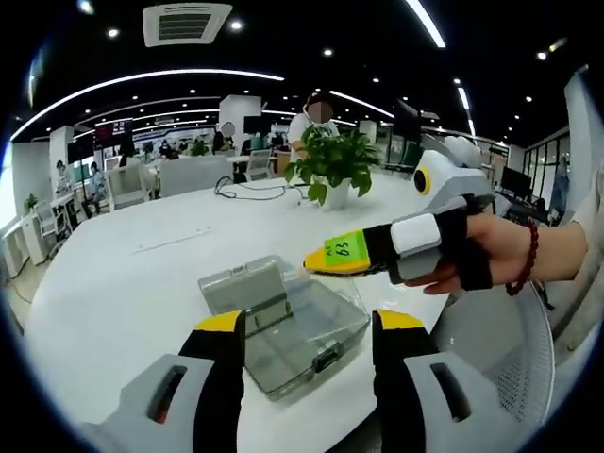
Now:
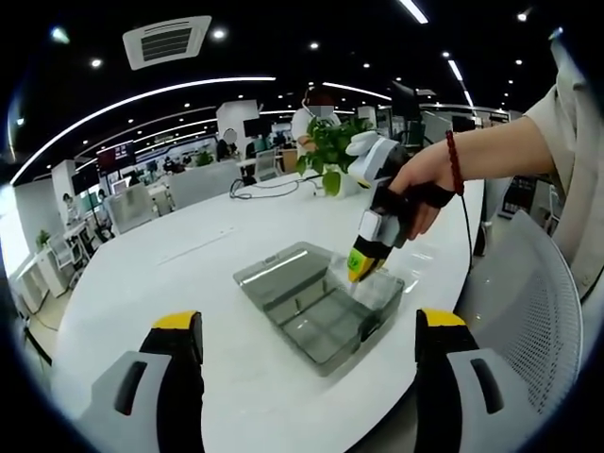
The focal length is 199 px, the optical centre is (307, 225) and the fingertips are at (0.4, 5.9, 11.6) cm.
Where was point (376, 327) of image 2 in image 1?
[333, 360]
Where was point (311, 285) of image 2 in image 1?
[273, 305]
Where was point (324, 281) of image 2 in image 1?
[287, 302]
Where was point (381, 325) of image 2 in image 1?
[339, 358]
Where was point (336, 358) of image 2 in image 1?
[287, 385]
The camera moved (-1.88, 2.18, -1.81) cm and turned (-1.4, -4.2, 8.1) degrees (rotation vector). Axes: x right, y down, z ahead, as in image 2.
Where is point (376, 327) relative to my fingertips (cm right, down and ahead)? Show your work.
Match in image 1: (333, 360)
Lens distortion: too large to triangulate
Estimated depth ≈ 21.7 cm
Right of the camera ≈ 8.7 cm
Down from the camera ≈ 12.9 cm
Offset = (right, down, depth) - fingertips = (8.7, 12.9, 21.7) - (0.4, 5.9, 11.6) = (8.3, 7.0, 10.1) cm
Between the fingers? no
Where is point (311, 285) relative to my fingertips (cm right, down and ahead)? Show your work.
Match in image 1: (273, 305)
Lens distortion: too large to triangulate
Estimated depth ≈ 28.9 cm
Right of the camera ≈ 0.7 cm
Down from the camera ≈ 9.0 cm
Offset = (right, down, depth) - fingertips = (0.7, 9.0, 28.9) - (0.4, 5.9, 11.6) = (0.3, 3.1, 17.3) cm
Between the fingers? no
